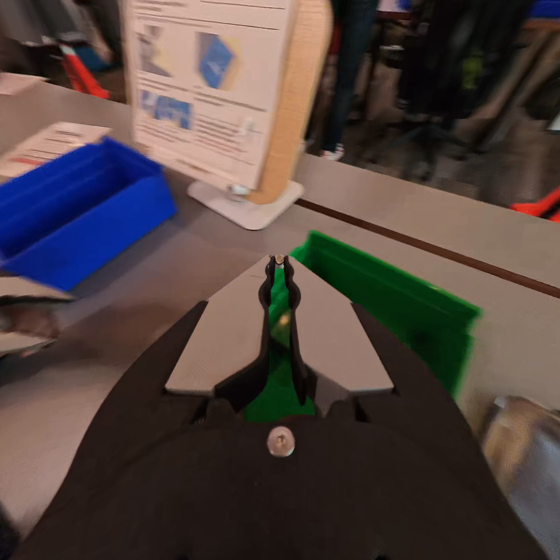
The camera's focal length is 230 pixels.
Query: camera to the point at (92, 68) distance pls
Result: about 308.9 centimetres
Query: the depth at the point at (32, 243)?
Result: about 48.1 centimetres
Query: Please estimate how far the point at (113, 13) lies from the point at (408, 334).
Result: about 714.9 centimetres
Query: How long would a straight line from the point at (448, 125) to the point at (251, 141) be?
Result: about 199.0 centimetres
